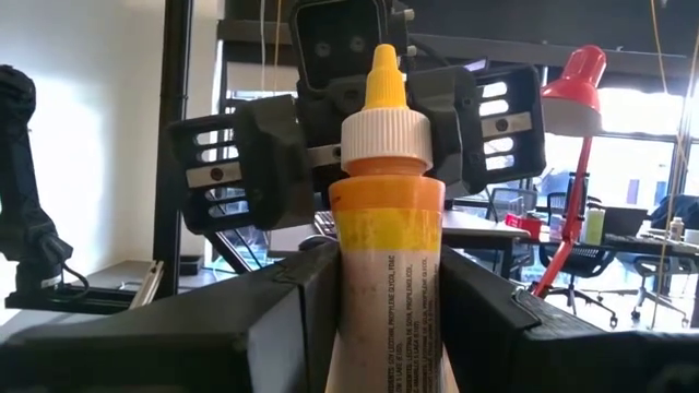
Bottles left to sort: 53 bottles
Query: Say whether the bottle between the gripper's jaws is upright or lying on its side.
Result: It is upright, with its pointed tip facing up.
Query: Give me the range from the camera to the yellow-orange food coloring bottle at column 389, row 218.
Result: 9 cm.
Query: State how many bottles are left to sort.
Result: 53 bottles
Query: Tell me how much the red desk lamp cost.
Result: I can't tell what the lamp cost from this photo.
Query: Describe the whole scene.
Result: A gripper's dark jaws hold a bottle with a yellow tip in the foreground, with black robotic equipment right behind it. Further back is a bright workspace with desks, office chairs, a red lamp and large windows, and part of another black robot arm is at the left.
